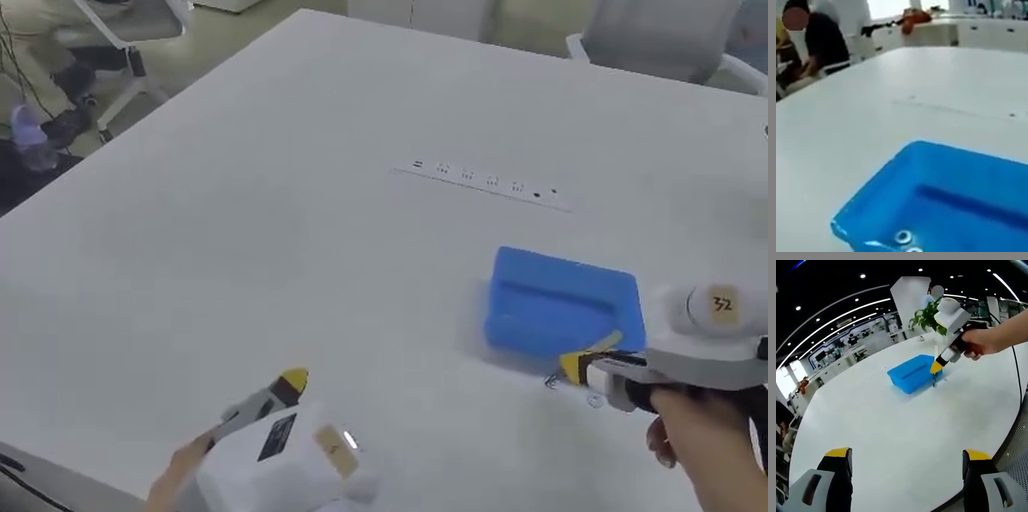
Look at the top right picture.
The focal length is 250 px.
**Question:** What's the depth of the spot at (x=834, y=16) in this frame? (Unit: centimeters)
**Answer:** Maybe 199.6 centimeters.

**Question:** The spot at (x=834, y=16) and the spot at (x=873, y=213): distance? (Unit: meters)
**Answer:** About 2.165 meters apart.

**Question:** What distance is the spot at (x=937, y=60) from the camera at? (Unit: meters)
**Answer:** Looks like 0.788 meters.

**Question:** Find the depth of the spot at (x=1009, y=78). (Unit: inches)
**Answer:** The depth is 21.7 inches.

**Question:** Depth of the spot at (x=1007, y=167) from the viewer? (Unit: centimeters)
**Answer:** About 18.9 centimeters from the camera.

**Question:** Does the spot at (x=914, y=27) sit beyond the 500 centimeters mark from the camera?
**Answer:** no

